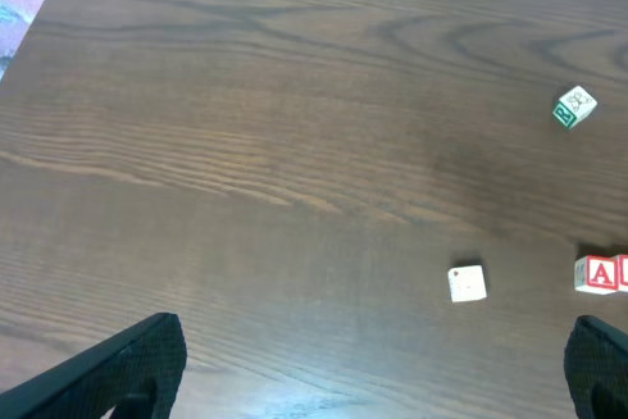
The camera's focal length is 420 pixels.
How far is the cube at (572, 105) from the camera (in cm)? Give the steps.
True span ~ 3.5 cm
Edge pixels: (562, 95), (585, 118)
Span in pixels = sqrt((585 - 562)**2 + (118 - 95)**2) = 33 px
Depth = focal length * true span / span in pixels = 420 * 3.5 / 33 = 44.5 cm
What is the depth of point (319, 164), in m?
0.489
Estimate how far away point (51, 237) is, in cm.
48.6
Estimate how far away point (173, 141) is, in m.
0.516
